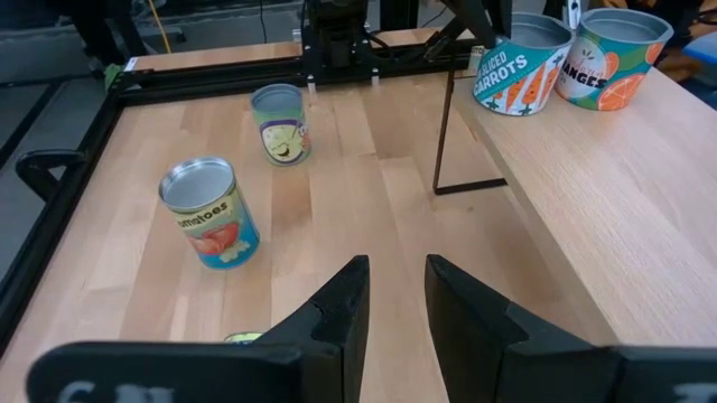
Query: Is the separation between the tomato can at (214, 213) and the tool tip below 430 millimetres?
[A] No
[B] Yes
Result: [B] Yes
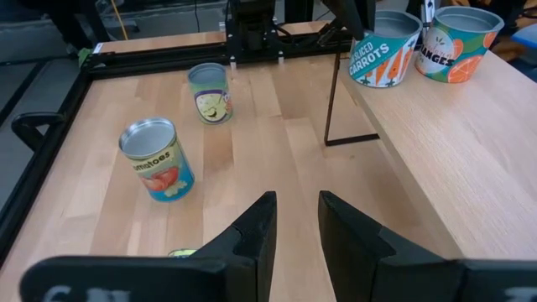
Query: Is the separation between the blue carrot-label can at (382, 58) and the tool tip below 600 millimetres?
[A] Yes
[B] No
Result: [A] Yes
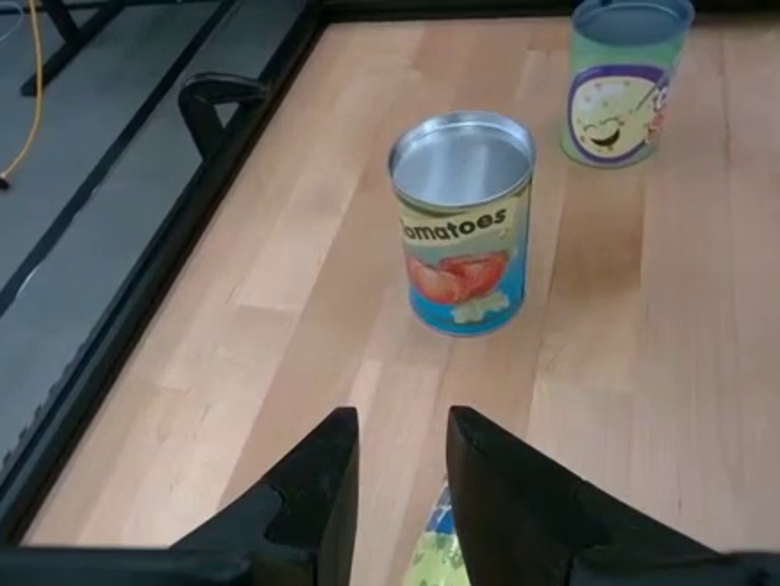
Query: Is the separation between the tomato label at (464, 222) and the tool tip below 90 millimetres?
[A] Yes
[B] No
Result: [B] No
